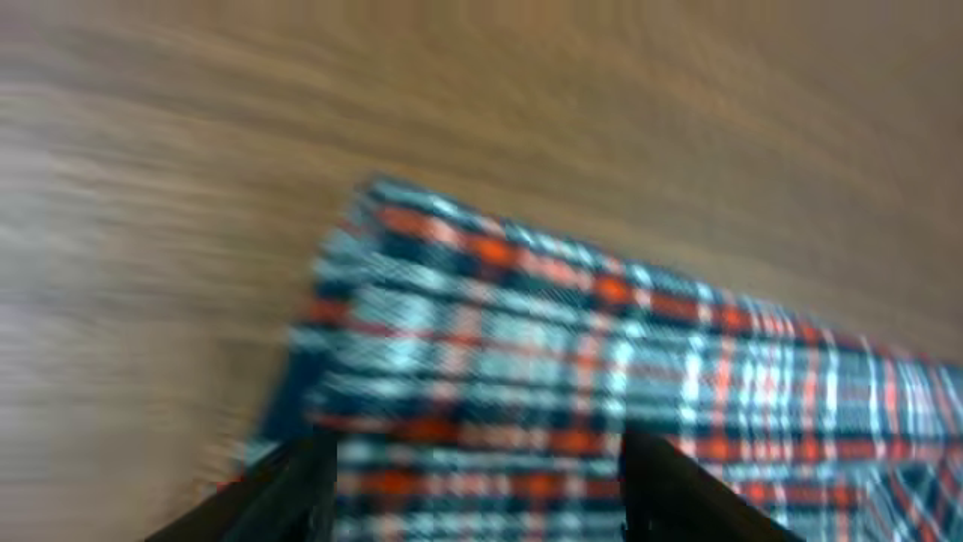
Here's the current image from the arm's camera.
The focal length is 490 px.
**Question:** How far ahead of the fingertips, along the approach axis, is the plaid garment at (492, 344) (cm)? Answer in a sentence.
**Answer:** Projected onto the approach axis, the distance from the fingertips to the plaid garment comes to 3.6 centimeters.

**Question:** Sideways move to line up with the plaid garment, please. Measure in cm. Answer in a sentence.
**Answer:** Relative to the jaws, the side-to-side position of the plaid garment is 0.3 centimeters right.

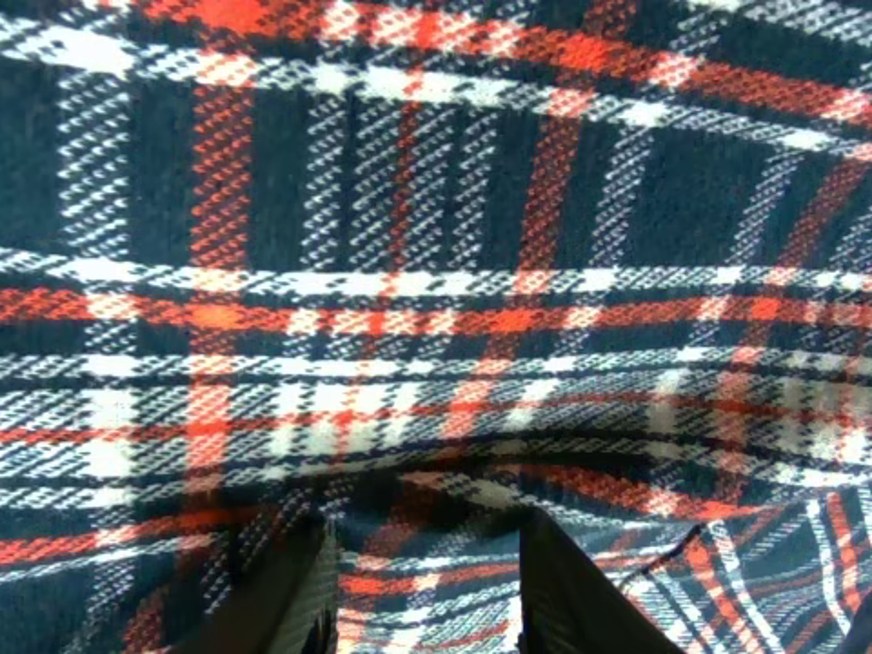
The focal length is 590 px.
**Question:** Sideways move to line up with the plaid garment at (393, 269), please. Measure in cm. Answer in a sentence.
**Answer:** Relative to the jaws, the side-to-side position of the plaid garment is 0.4 centimeters left.

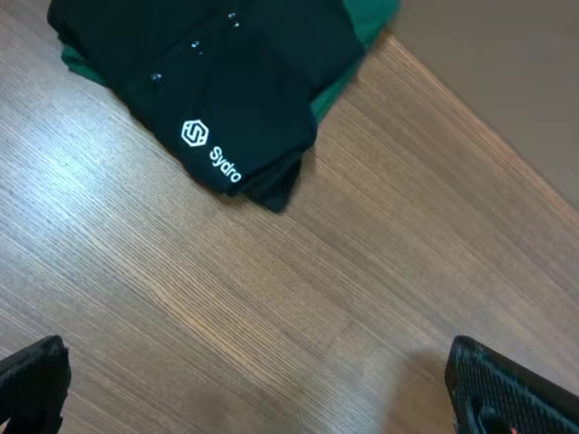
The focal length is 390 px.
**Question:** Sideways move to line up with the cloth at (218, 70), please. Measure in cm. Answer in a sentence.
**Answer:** Relative to the jaws, the side-to-side position of the cloth is 3.7 centimeters left.

